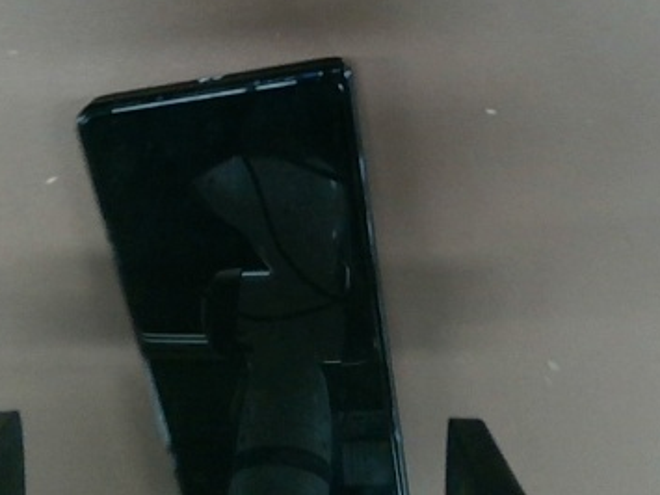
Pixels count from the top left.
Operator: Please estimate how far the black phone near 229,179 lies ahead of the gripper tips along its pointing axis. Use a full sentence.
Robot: The approach depth from the fingertips to the black phone near 229,179 is about 2.8 centimeters.
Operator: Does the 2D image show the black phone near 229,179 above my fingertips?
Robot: Yes.
